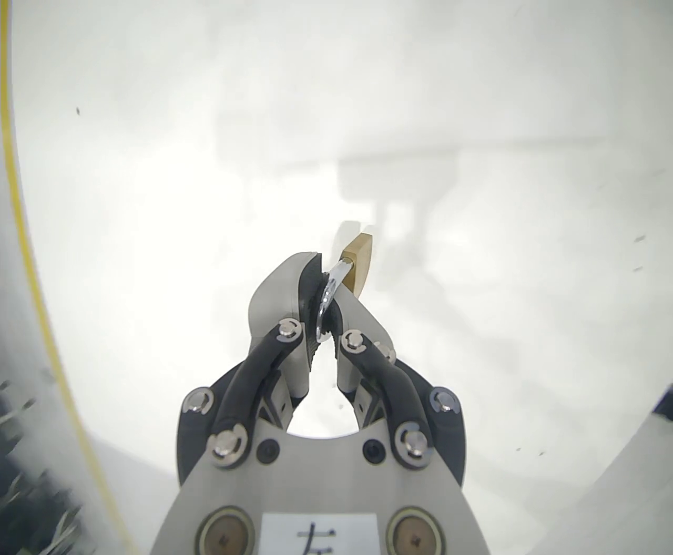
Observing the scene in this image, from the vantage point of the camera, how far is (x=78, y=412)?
1.061 feet

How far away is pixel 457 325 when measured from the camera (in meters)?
0.182

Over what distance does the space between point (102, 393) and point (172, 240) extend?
0.815 feet

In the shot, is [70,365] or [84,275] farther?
[70,365]

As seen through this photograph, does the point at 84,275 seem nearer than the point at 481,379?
No

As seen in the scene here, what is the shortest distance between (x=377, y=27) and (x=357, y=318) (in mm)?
160

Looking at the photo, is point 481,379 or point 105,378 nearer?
point 481,379

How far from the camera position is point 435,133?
0.475 ft

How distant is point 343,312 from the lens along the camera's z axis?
0.328 feet

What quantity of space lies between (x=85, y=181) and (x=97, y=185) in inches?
0.56

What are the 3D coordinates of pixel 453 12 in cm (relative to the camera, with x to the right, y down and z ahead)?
(6.8, -14.3, 12.3)

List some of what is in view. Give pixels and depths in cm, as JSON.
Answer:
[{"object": "shackle", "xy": [329, 293], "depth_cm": 10.7}]

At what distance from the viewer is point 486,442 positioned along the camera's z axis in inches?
8.32

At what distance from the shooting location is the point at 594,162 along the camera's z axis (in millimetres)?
133

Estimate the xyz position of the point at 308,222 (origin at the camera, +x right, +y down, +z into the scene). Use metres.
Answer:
(-0.013, -0.039, 0.178)

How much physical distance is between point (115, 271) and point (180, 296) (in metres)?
0.072

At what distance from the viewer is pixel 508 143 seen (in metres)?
0.139

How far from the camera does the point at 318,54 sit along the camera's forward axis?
0.142 metres
